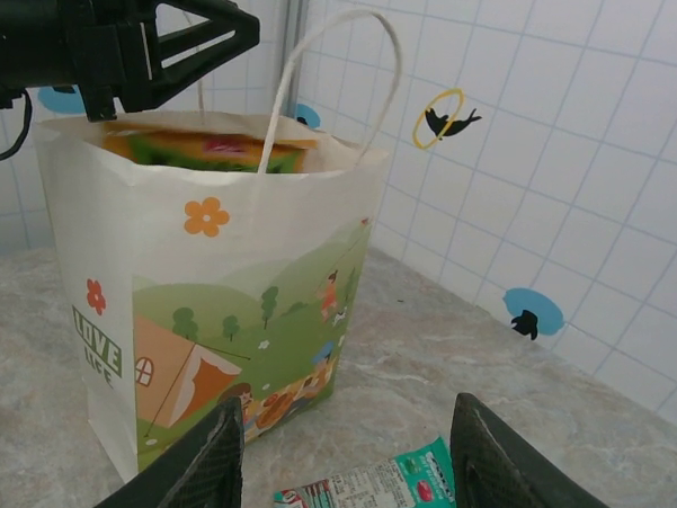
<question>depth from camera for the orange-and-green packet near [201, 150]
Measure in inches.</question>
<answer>14.1 in</answer>
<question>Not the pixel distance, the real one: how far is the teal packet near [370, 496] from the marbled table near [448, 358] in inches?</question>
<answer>10.0 in</answer>
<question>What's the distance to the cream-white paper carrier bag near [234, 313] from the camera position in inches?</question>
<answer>11.8 in</answer>
